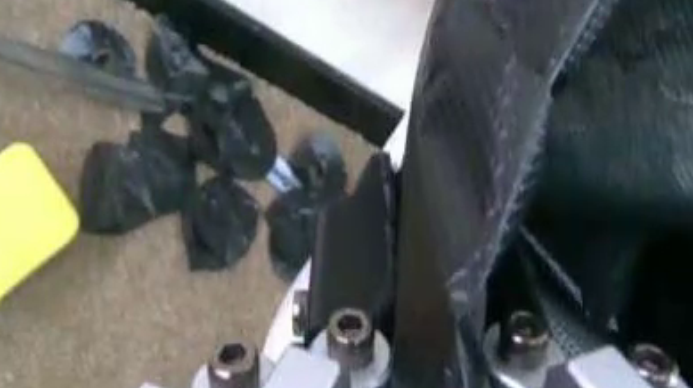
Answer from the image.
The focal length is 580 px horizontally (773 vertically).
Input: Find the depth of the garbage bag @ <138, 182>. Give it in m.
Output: Approximately 0.495 m
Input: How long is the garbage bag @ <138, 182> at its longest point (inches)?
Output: Approximately 3.8 in
